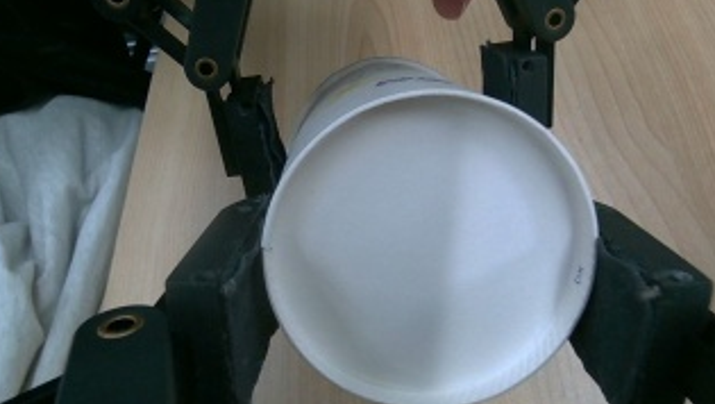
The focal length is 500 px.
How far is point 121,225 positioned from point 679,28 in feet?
0.98

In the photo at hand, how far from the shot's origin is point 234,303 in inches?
2.76

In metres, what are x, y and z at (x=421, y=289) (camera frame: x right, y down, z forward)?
(0.011, 0.014, 0.081)

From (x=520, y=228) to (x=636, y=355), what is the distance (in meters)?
0.03

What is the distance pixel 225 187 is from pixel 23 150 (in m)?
0.11

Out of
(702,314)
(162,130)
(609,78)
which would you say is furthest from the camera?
(162,130)

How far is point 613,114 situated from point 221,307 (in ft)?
0.72

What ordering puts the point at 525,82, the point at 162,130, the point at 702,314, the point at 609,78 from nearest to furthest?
the point at 702,314
the point at 525,82
the point at 609,78
the point at 162,130

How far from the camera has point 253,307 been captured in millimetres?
78

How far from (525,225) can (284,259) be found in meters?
0.04

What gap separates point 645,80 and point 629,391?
212mm

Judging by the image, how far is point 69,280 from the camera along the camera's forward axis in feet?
0.73

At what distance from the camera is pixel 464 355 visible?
0.08m

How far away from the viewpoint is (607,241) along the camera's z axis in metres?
0.08

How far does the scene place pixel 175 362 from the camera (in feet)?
0.20

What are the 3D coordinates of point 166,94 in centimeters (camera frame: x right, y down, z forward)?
(-10.6, -6.0, 28.0)

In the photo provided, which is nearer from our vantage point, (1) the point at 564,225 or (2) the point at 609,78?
(1) the point at 564,225

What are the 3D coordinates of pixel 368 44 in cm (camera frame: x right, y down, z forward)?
(0.7, -8.8, 27.6)

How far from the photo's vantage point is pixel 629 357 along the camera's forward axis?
7.1cm

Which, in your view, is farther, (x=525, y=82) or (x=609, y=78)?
(x=609, y=78)

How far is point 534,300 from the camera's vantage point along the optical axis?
3.19 inches

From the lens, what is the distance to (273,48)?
0.28 metres
